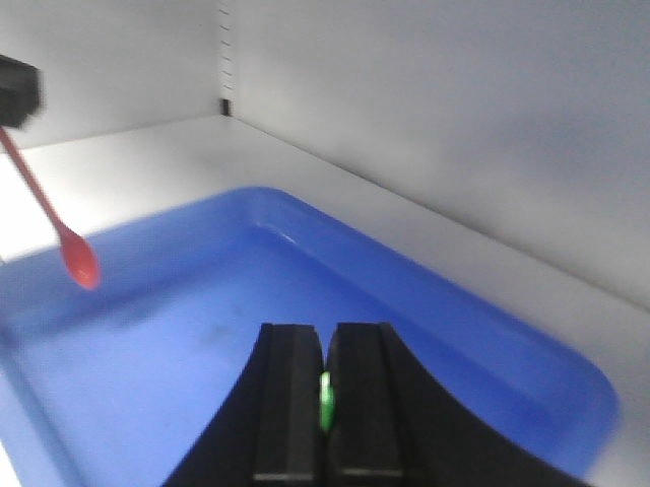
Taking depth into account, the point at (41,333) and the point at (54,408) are six centimetres apart.
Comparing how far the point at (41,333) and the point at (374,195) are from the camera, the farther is the point at (374,195).
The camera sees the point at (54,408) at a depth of twenty-six centimetres.
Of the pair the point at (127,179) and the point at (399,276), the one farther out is the point at (127,179).
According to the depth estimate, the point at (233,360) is thirty centimetres from the camera.
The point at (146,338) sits thirty-one centimetres from the camera.
